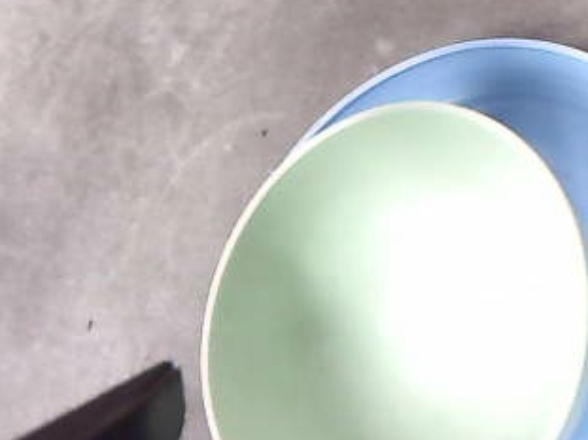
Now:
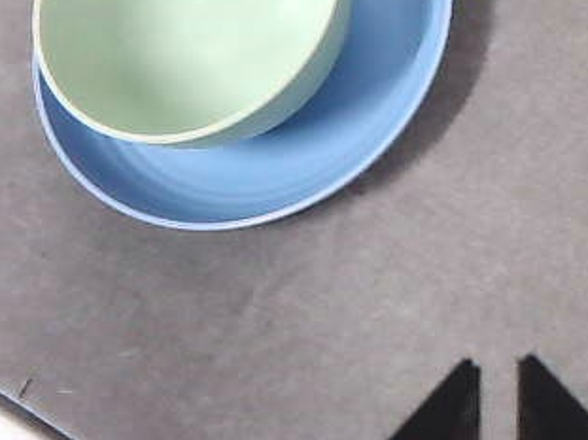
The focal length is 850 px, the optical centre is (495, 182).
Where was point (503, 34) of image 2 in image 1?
hidden
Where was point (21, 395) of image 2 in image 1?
out of view
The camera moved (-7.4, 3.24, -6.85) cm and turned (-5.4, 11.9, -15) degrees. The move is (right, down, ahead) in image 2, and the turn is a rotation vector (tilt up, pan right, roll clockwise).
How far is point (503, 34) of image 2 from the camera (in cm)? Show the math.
Match in image 1: hidden, so can't triangulate
Depth by eye ≈ 38.4 cm
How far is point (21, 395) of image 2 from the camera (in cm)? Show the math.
Match in image 1: out of view, so can't triangulate
Depth by eye ≈ 37.7 cm
